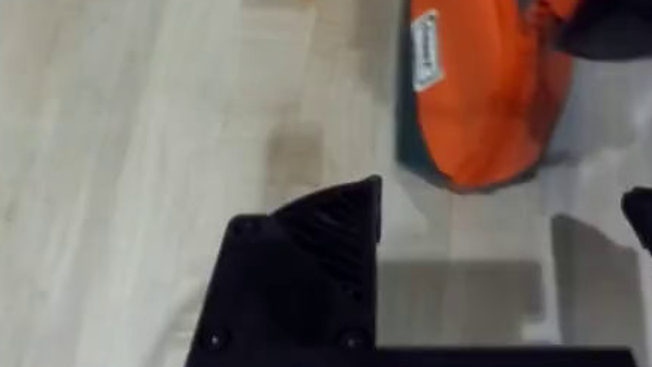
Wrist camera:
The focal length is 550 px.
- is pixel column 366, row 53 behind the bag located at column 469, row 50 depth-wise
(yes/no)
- Yes
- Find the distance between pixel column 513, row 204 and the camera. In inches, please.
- Its depth is about 11.4 inches.
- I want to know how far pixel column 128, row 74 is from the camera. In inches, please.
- Somewhere near 13.0 inches.
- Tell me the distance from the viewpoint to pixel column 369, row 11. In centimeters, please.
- Around 32.4 centimeters.
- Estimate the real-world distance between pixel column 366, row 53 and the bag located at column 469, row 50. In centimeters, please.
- Roughly 9.9 centimeters in a straight line.
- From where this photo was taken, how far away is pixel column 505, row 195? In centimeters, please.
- It's 29.1 centimeters away.
